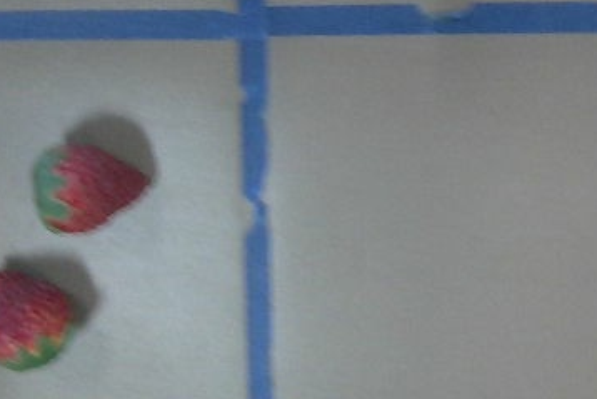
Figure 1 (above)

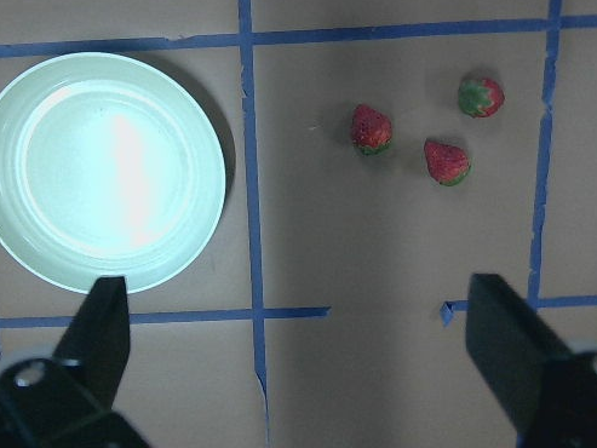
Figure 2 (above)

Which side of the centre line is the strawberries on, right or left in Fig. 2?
right

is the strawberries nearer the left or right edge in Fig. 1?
left

